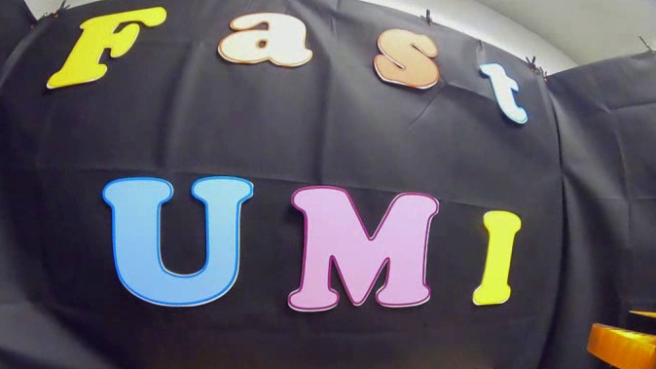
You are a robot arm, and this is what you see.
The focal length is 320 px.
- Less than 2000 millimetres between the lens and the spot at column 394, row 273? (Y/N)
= Y.
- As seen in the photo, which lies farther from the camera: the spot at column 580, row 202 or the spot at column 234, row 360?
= spot at column 580, row 202
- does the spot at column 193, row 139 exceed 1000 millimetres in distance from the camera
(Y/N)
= N.
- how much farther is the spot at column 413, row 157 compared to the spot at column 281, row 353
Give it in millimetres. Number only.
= 153
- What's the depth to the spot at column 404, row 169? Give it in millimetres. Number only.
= 765
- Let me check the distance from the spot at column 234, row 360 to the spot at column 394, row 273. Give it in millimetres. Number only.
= 461
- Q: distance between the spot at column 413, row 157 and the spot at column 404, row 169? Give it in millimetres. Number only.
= 50
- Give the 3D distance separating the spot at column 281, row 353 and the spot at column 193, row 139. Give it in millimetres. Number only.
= 616
